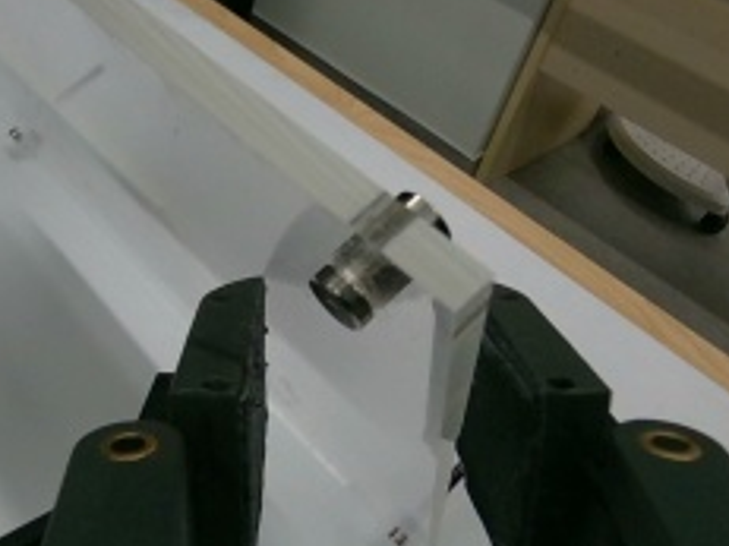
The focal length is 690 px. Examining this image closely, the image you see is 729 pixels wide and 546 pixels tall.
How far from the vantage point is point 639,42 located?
52.35 inches

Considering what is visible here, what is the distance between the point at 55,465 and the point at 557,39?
138.9 centimetres

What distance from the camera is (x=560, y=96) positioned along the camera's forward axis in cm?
166.7

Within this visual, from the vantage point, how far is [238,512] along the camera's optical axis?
0.250ft

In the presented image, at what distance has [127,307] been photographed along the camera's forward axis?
321 mm

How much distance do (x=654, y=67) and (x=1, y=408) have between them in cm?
133.9

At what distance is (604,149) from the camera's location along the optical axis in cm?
197.5

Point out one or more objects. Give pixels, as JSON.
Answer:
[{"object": "small round metal bolt", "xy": [361, 279]}, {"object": "upright clear end plate", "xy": [392, 386]}]

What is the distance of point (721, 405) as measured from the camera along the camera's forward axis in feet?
1.242

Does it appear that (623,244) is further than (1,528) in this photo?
Yes

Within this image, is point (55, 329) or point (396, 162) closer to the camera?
point (55, 329)

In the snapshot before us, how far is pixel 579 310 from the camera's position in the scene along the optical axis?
16.23 inches

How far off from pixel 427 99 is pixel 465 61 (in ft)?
0.447

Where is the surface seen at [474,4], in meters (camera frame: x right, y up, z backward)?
(0.227, 0.560, -1.469)

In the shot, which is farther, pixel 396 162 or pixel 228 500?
pixel 396 162

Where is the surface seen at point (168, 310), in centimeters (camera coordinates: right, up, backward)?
(-9.6, -1.8, -32.8)

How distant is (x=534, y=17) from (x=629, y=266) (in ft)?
1.894

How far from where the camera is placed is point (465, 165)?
1.636 metres
